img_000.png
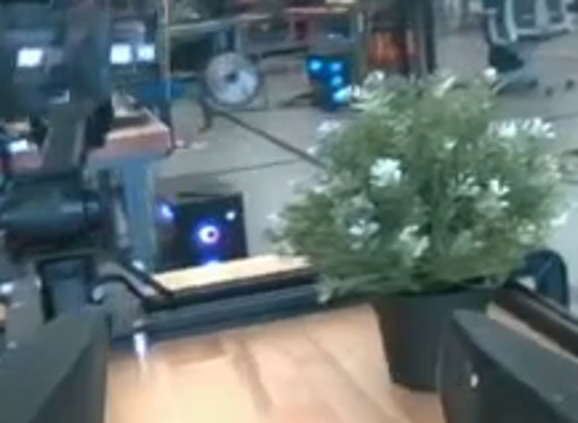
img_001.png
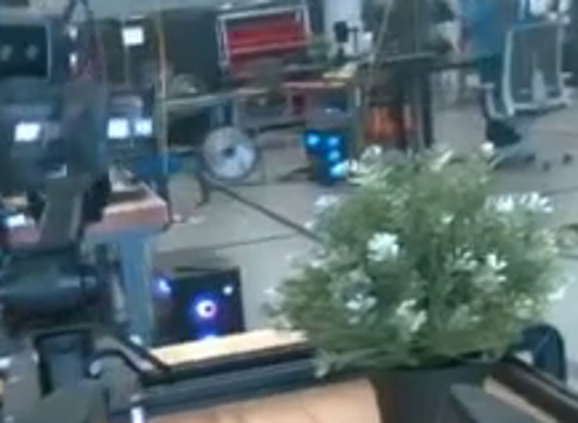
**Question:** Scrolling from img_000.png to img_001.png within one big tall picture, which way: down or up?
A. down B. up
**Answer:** B.

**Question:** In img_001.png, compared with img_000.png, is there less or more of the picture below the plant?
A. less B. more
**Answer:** A.

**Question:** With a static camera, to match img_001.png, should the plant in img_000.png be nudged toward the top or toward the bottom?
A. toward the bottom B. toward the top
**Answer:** A.

